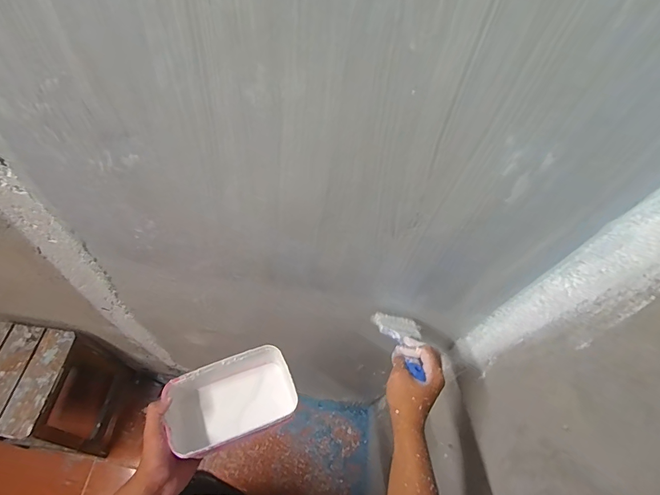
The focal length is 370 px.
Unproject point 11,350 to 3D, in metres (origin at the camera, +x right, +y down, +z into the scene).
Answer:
(-0.917, 0.297, 0.967)

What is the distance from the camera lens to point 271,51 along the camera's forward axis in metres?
0.318

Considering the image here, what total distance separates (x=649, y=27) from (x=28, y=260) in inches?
38.70

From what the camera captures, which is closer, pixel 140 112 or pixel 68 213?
pixel 140 112

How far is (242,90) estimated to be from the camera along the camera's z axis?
35.5cm

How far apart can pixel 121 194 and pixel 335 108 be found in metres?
0.343

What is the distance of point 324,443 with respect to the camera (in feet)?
4.764

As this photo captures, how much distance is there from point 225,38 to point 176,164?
193 millimetres

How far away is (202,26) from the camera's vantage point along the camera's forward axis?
0.303m

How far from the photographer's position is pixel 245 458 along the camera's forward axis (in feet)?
4.465

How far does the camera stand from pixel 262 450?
4.569ft

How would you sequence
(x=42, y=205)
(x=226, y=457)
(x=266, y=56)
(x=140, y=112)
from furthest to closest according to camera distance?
(x=226, y=457) → (x=42, y=205) → (x=140, y=112) → (x=266, y=56)

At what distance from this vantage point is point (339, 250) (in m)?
0.583

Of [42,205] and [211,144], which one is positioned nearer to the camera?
[211,144]

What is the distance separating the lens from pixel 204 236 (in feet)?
1.950

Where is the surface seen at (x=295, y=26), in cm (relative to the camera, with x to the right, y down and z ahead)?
(-2.9, -18.0, 30.1)

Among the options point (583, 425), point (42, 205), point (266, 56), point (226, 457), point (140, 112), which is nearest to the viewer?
point (266, 56)

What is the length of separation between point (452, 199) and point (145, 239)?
1.614ft

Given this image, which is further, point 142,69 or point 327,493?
point 327,493

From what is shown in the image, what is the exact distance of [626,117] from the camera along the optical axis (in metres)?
0.355

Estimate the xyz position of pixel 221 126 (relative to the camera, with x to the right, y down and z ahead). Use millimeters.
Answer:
(-121, -132, 395)

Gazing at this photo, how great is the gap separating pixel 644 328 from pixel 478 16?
1.157 ft

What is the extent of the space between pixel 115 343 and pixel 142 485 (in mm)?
804
